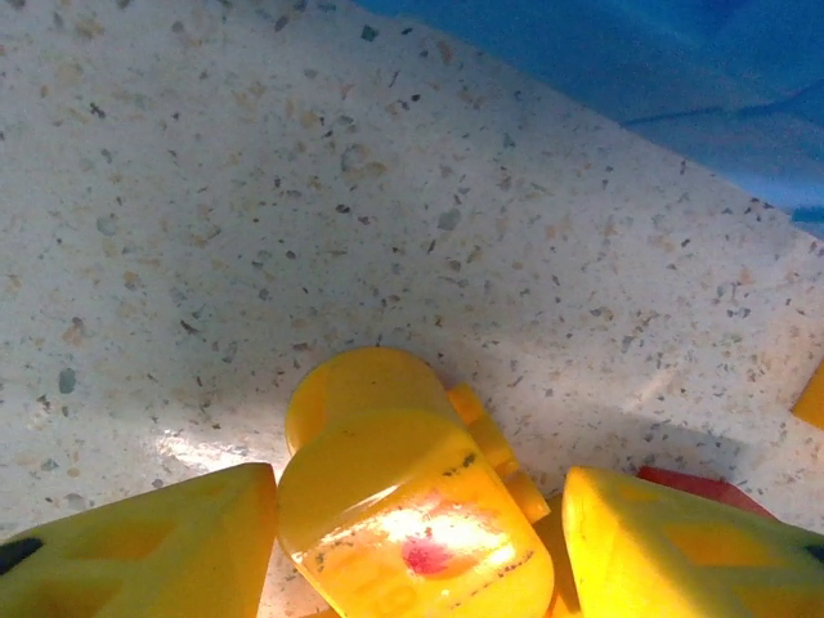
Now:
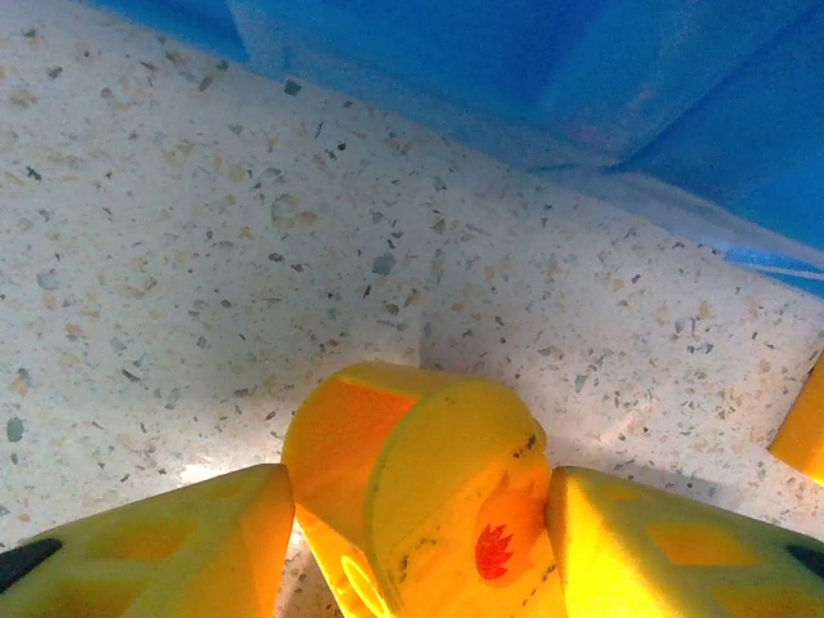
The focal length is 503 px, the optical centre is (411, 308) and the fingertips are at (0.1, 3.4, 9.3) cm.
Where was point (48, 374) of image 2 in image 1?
[104, 323]
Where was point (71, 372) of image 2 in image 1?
[128, 322]
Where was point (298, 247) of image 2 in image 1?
[366, 199]
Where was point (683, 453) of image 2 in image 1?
[714, 414]
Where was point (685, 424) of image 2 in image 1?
[719, 385]
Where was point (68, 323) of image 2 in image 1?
[127, 271]
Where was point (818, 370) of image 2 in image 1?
out of view
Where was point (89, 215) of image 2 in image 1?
[154, 158]
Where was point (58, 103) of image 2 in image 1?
[127, 36]
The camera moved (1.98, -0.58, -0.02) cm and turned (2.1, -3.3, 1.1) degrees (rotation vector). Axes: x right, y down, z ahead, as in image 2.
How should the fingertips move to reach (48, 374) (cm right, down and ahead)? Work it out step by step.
In image 1: (104, 323)
Lens distortion: small
Corrected for the turn = (104, 323) rotated by (-2.1, 3.3, -1.1) degrees = (142, 346)
Parallax in x = 142 − 48 = 94 px
Pixels from centre = 142 − 411 = -269 px
Depth = (focal length × move right − pixels from centre × move ahead) / parallax = (503 × 1.98 − (-269) × (-0.02)) / 94 = (995.94 − 5.38) / 94 = 990.56 / 94 = 10.5 cm
Right of the camera = (x − centre x) × depth / focal length = (48 − 411) × 10.5 / 503 = -7.6 cm
Down from the camera = (y − centre y) × depth / focal length = (374 − 308) × 10.5 / 503 = 1.4 cm
From the fingertips = (right, down, depth) − fingertips = (-7.6, 1.4, 10.5) − (0.1, 3.4, 9.3) = (-7.7, -2.0, 1.2) cm
Between the fingers? no
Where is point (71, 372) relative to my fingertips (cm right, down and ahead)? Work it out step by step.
In image 1: (128, 322)
Lens distortion: small
Corrected for the turn = (128, 322) rotated by (-2.1, 3.3, -1.1) degrees = (165, 345)
Parallax in x = 165 − 71 = 94 px
Pixels from centre = 165 − 411 = -246 px
Depth = (focal length × move right − pixels from centre × move ahead) / parallax = (503 × 1.98 − (-246) × (-0.02)) / 94 = (995.94 − 4.92) / 94 = 991.02 / 94 = 10.5 cm
Right of the camera = (x − centre x) × depth / focal length = (71 − 411) × 10.5 / 503 = -7.1 cm
Down from the camera = (y − centre y) × depth / focal length = (372 − 308) × 10.5 / 503 = 1.3 cm
From the fingertips = (right, down, depth) − fingertips = (-7.1, 1.3, 10.5) − (0.1, 3.4, 9.3) = (-7.2, -2.1, 1.2) cm
Between the fingers? no
